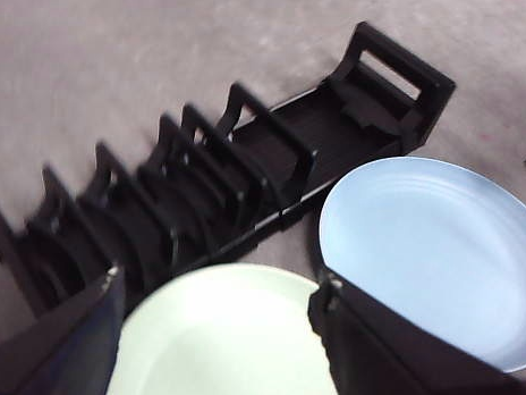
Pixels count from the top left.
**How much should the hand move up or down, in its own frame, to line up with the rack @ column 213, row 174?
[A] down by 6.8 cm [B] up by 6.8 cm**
A

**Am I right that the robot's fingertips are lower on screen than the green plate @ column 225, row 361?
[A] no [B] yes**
A

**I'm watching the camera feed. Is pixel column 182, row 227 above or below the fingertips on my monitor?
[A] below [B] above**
B

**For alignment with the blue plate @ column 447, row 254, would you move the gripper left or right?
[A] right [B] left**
A

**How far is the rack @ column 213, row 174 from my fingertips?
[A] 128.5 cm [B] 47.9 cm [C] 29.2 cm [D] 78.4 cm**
C

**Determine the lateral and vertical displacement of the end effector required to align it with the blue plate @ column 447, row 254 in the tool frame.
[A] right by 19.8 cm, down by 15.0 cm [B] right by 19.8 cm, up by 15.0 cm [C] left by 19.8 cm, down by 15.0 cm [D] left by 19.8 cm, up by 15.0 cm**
A

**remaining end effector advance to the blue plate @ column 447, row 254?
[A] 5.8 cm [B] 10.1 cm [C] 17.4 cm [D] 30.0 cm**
D

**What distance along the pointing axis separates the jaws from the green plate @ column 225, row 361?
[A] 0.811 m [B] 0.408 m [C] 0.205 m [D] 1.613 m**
C

